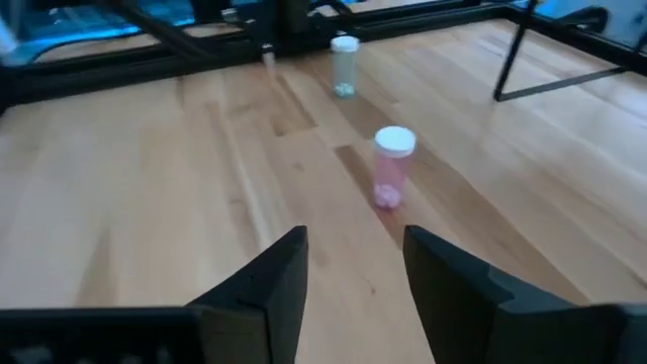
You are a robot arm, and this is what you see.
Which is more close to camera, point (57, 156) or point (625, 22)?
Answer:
Point (57, 156), it seems.
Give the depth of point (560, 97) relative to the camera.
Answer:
Around 14.7 in.
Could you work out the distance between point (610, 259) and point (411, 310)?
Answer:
Best guess: 5.7 in.
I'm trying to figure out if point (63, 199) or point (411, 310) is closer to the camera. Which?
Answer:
Point (411, 310), I think.
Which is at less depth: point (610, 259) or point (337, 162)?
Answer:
Pretty sure it's point (610, 259).
